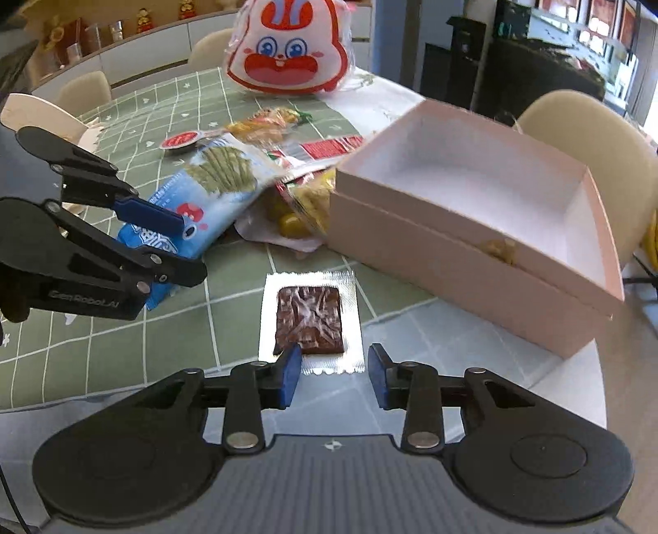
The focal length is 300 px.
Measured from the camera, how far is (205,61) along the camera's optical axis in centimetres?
77.9

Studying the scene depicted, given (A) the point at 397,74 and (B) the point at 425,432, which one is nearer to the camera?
(B) the point at 425,432

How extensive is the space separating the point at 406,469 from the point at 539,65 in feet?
7.289

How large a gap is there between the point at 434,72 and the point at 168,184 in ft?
7.714

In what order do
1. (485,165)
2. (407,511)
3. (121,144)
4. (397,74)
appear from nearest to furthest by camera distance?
(407,511) → (485,165) → (121,144) → (397,74)

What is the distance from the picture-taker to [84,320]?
0.577 feet

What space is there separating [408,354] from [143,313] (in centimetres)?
18.0

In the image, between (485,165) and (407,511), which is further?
(485,165)

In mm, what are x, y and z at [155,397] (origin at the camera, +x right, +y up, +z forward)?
(-47, -32, 67)

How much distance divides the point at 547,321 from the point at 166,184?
0.995 feet

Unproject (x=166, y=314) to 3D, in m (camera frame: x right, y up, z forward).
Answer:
(-0.113, -0.025, 0.186)

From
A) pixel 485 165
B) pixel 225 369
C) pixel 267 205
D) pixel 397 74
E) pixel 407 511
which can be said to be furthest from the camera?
pixel 397 74

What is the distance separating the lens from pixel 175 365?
6.47 inches

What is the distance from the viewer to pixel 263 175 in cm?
21.9

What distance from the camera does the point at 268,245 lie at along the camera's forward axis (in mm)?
227

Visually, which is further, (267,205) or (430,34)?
(430,34)

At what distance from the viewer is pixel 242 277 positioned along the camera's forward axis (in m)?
0.208

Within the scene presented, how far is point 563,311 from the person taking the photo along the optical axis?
149 mm

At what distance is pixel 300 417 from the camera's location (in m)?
0.151

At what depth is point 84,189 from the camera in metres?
0.126

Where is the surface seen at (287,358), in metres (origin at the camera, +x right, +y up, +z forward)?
(-0.017, -0.031, 0.113)

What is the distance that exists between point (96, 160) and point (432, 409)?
0.712ft

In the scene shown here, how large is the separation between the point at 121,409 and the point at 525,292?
0.196m
